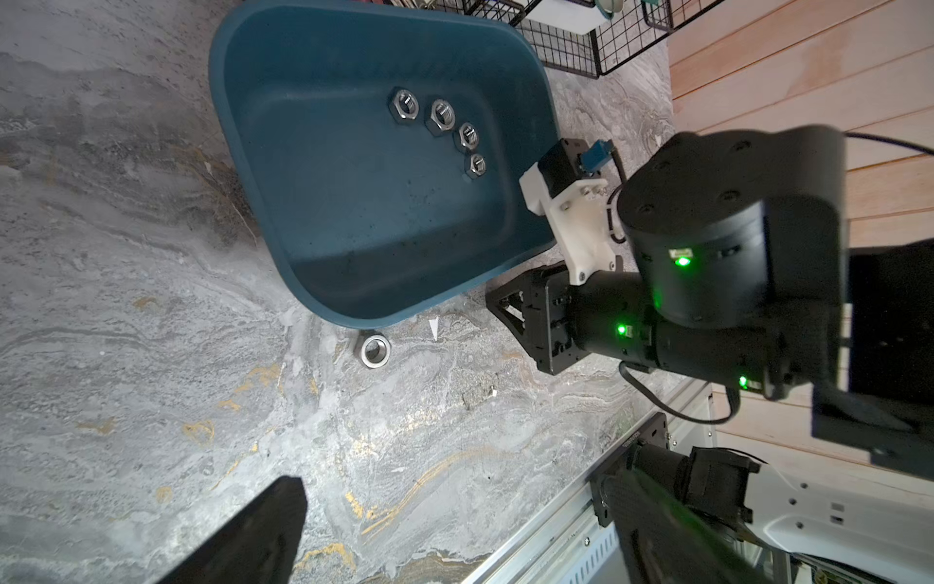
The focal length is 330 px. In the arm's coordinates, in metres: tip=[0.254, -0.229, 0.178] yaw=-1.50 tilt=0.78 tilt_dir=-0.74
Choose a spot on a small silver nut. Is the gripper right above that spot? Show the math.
Small silver nut: at (465, 136)
Where the gripper would land: (322, 385)
Gap right in the image ≈ 0.117 m
Gap up in the image ≈ 0.194 m
Image right, in the arm's axes = (cos(yaw), sin(yaw)) = (cos(-1.50), sin(-1.50)) = (0.071, -0.997)
Image up, in the arm's axes = (-sin(yaw), cos(yaw)) = (0.997, 0.071)
Move = gap right · image right + gap up · image up = 0.117 · (0.071, -0.997) + 0.194 · (0.997, 0.071) = (0.202, -0.103) m
New position = tip + move = (0.254, -0.229) + (0.202, -0.103) = (0.456, -0.332) m
Distance to move = √(0.202² + (-0.103)²) = 0.227 m
Lined up (within 0.02 m)? 0.227 ≥ 0.02, so no
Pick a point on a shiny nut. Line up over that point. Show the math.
Shiny nut: at (475, 167)
Where the gripper would land: (322, 385)
Gap right in the image ≈ 0.127 m
Gap up in the image ≈ 0.170 m
Image right, in the arm's axes = (cos(yaw), sin(yaw)) = (cos(-1.50), sin(-1.50)) = (0.071, -0.997)
Image up, in the arm's axes = (-sin(yaw), cos(yaw)) = (0.997, 0.071)
Move = gap right · image right + gap up · image up = 0.127 · (0.071, -0.997) + 0.170 · (0.997, 0.071) = (0.179, -0.115) m
New position = tip + move = (0.254, -0.229) + (0.179, -0.115) = (0.433, -0.344) m
Distance to move = √(0.179² + (-0.115)²) = 0.213 m
Lined up already (within 0.02 m)? 0.213 ≥ 0.02, so no
